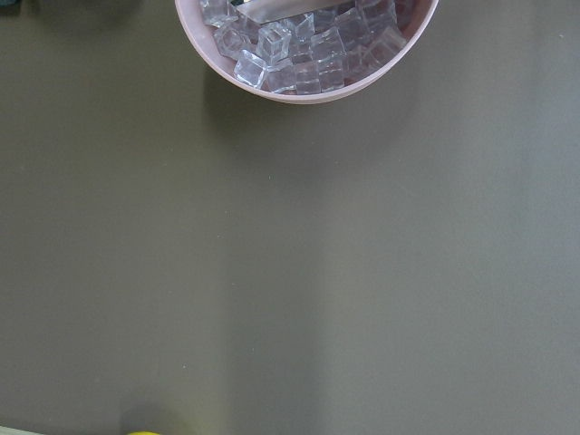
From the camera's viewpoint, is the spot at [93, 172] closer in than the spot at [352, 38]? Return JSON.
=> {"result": false}
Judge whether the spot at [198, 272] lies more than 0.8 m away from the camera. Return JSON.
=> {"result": false}
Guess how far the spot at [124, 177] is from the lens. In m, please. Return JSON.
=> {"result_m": 0.418}
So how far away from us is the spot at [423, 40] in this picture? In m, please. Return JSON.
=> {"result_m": 0.380}
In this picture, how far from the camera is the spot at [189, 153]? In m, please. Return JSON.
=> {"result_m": 0.409}
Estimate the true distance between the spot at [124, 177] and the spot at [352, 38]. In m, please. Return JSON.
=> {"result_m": 0.253}
